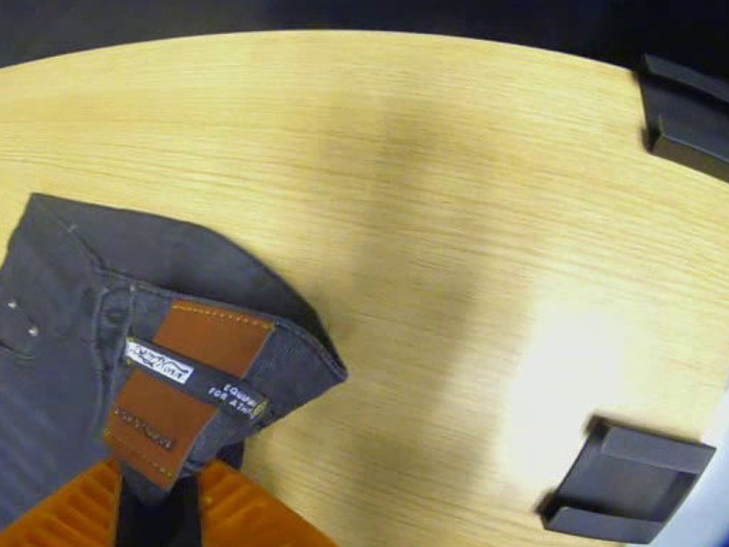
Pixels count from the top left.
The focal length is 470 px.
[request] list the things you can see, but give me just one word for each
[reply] jeans, table, label, gripper, brackets
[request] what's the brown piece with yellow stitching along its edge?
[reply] a leather-look patch on the jeans
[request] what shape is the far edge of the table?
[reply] it's a smooth, gently curved edge.
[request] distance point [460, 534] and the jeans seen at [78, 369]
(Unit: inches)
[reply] 9.4in
